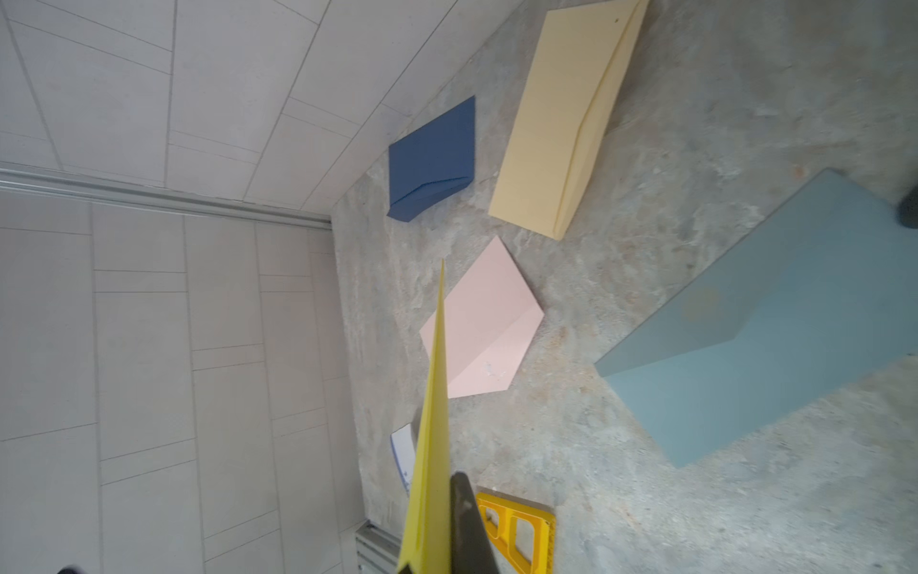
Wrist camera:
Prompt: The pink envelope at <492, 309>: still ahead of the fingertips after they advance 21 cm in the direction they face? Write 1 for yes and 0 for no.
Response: 1

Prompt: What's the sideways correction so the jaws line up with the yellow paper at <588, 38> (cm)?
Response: Right: 15 cm

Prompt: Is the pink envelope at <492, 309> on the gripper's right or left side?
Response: Right

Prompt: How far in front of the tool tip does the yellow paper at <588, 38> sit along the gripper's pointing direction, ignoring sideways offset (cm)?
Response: Approx. 37 cm

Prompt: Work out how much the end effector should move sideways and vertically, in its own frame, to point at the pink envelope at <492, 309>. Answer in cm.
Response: Right: 6 cm / down: 12 cm

